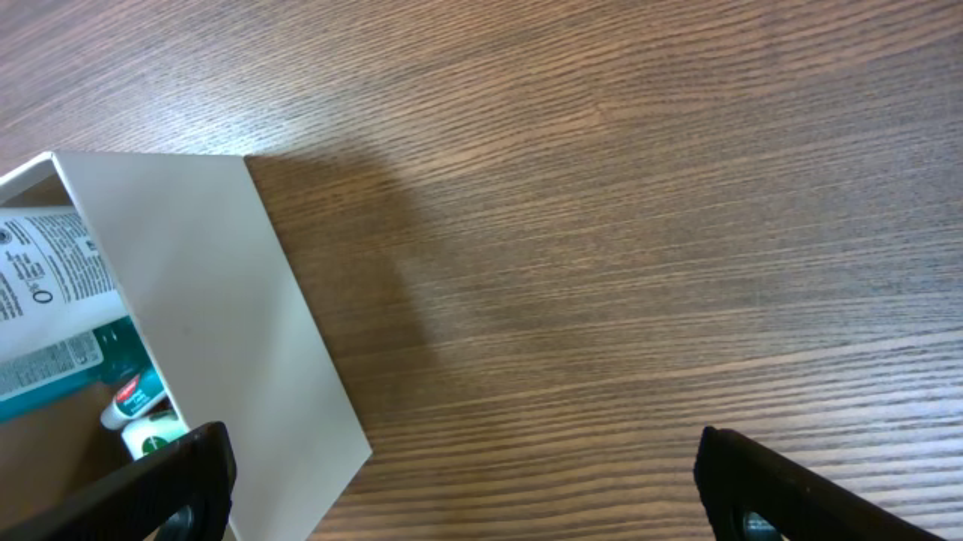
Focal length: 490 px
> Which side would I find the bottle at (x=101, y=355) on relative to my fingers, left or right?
Left
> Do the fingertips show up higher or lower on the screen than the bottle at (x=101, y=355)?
Lower
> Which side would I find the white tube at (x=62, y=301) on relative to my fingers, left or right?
Left
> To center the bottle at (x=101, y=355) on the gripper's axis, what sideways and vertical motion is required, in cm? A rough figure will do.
Left 20 centimetres, down 8 centimetres
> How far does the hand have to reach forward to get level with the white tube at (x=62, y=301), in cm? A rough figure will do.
9 centimetres
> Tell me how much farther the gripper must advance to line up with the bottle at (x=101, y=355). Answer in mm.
145 millimetres
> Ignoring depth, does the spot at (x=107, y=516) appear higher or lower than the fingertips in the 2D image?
Lower
